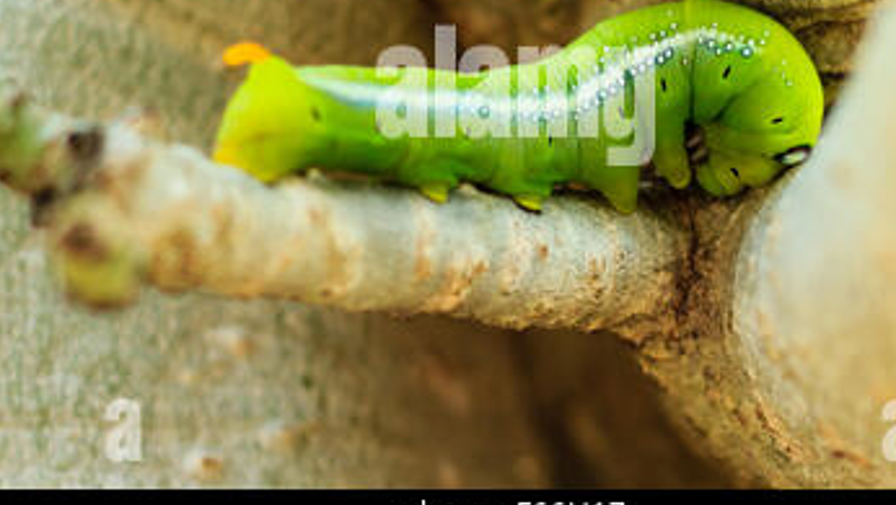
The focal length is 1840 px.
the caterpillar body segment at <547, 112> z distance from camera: 19.6 cm.
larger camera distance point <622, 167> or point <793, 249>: Point <622, 167>.
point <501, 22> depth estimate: 25.1 cm.
